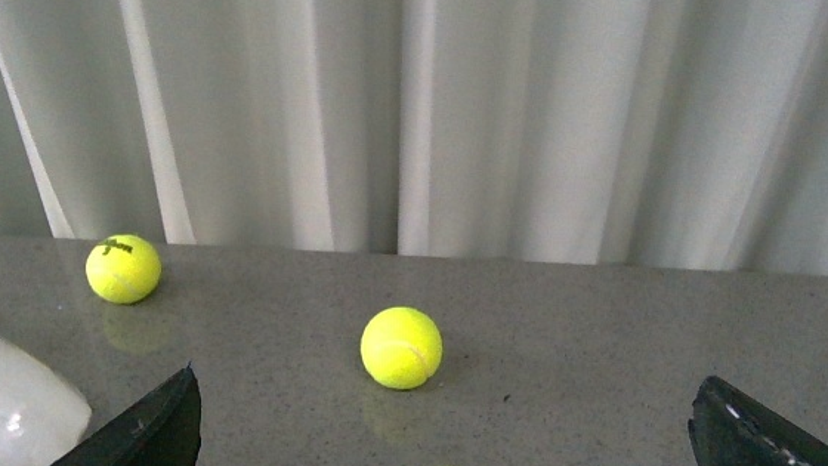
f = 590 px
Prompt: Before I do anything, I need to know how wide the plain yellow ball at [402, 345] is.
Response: about 6.5 cm

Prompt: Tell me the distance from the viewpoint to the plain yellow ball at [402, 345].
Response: about 46.3 cm

